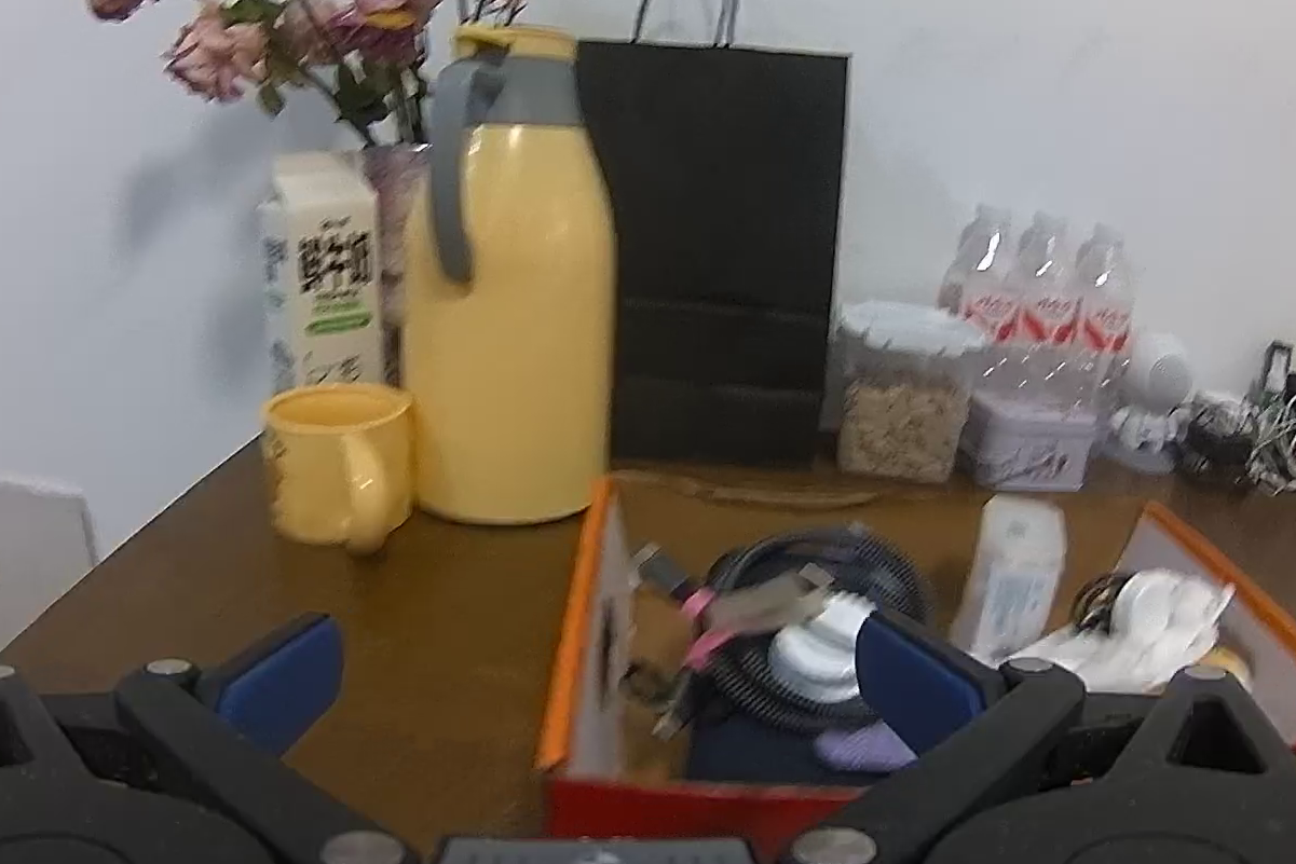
Hooking the milk carton at pixel x=322, y=216 and towing it leftward across the picture would take it which way, away from the centre or toward the centre?
A: away from the centre
B: toward the centre
A
Suppose someone pokes the yellow mug so it slides right in the picture; does it go toward the centre or away from the centre of the frame?
A: toward the centre
B: away from the centre
A
